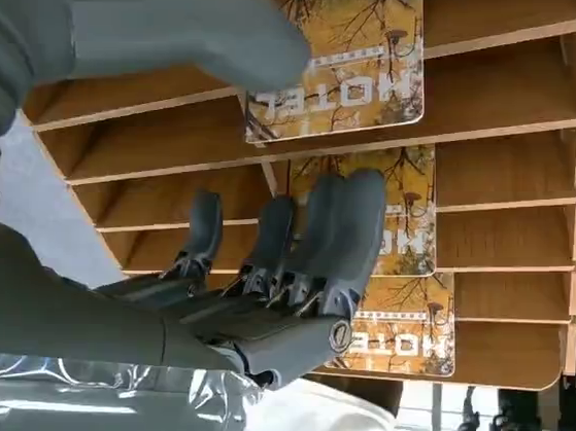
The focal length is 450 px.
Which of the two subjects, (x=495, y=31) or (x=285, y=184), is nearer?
(x=495, y=31)

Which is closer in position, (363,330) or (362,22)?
(362,22)

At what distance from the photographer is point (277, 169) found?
0.16m

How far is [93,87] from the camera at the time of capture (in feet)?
0.58

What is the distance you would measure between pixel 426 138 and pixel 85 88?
0.13m

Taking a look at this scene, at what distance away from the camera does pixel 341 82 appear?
0.401 ft

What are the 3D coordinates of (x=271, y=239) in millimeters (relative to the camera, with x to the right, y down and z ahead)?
(-5, 8, 155)

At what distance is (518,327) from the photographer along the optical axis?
0.606 ft

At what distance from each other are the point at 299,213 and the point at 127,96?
76 mm

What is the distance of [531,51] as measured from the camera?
13.8cm

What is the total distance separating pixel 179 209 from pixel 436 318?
117 millimetres

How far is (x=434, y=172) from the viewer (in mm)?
148

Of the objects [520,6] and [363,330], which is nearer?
[520,6]

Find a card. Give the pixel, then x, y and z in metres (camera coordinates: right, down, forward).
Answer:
[403, 220], at (0.039, 0.002, 0.148)

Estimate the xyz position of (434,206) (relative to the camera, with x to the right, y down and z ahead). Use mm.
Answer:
(48, -3, 145)

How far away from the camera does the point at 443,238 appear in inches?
6.49

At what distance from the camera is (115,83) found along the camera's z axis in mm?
172

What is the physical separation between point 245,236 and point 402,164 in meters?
0.08
